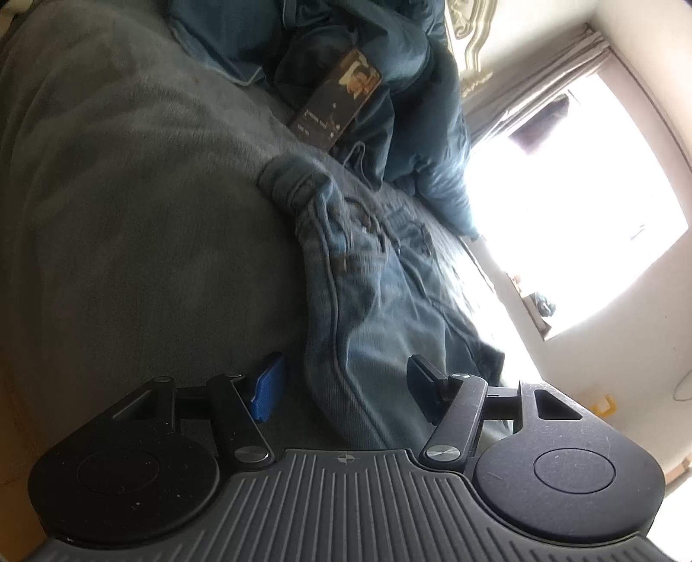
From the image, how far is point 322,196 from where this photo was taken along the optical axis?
16.7 centimetres

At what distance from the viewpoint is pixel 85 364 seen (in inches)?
3.33

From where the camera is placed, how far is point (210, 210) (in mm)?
151

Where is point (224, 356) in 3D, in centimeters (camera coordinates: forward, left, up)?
(12.6, 5.1, -2.9)

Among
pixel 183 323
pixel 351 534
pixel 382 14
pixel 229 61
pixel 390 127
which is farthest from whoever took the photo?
pixel 390 127

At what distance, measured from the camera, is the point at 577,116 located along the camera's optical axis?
185.5cm

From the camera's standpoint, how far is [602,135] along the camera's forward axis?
1830 millimetres

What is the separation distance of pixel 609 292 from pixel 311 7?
2.614m

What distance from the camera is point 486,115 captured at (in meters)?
1.825

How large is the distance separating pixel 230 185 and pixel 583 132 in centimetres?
287.2

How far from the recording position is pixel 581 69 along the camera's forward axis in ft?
4.964

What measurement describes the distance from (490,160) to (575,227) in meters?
0.957

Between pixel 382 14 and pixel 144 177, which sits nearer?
pixel 144 177

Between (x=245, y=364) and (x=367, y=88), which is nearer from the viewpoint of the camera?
(x=245, y=364)

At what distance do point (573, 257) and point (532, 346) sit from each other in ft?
2.903

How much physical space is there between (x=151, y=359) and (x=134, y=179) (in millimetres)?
85

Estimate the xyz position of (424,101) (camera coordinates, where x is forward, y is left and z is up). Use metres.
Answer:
(0.540, -0.145, 0.355)

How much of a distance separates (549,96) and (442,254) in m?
1.998

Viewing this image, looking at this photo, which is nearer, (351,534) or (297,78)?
(351,534)

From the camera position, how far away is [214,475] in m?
0.052

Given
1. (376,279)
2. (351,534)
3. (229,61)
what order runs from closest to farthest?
(351,534) < (376,279) < (229,61)

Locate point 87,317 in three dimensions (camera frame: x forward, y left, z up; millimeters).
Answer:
(92, 98, -12)

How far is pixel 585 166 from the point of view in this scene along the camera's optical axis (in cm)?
200.7
